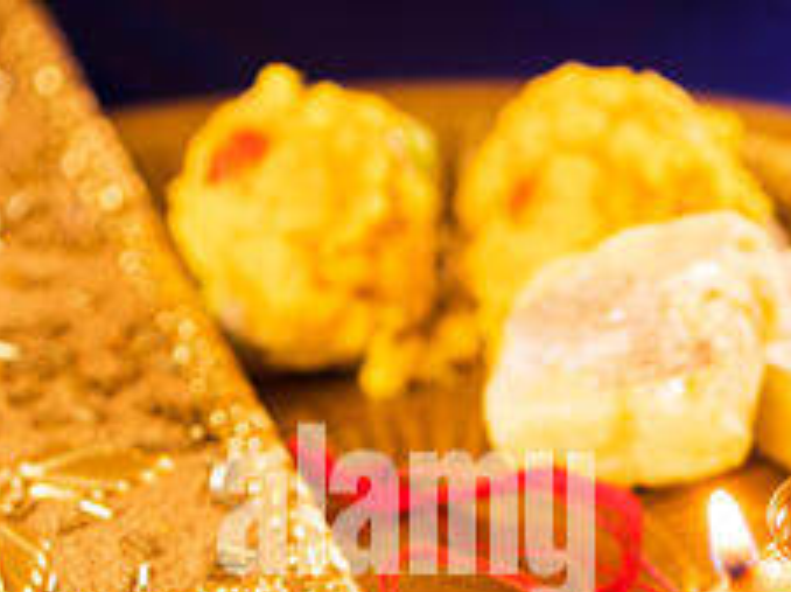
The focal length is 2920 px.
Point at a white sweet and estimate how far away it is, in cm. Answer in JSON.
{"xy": [642, 352], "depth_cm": 45.5}
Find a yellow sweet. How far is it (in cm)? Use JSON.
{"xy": [589, 173], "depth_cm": 49.0}
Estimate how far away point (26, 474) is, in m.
0.452
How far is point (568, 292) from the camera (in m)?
0.470
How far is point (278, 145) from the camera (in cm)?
49.5
